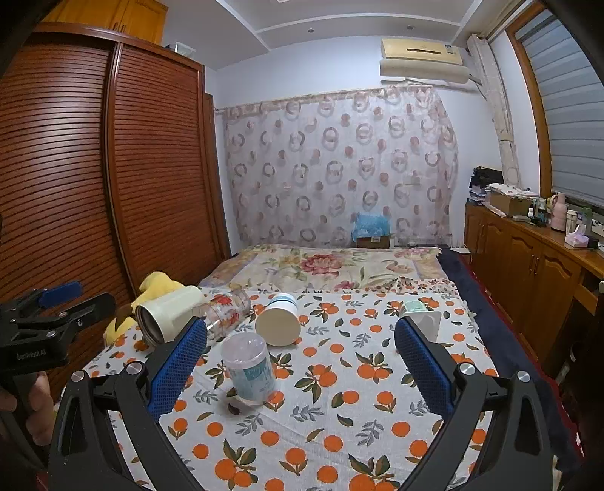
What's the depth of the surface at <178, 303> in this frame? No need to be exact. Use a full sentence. The surface at <178, 303> has a depth from the camera of 0.4 m.
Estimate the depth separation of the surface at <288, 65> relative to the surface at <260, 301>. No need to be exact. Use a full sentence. The depth of the surface at <288, 65> minus the depth of the surface at <260, 301> comes out to 1.3 m.
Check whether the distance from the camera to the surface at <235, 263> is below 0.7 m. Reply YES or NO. NO
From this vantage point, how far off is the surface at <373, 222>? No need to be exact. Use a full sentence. Looking through the camera, the surface at <373, 222> is about 2.1 m away.
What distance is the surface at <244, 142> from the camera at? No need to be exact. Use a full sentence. The surface at <244, 142> is at a depth of 2.2 m.
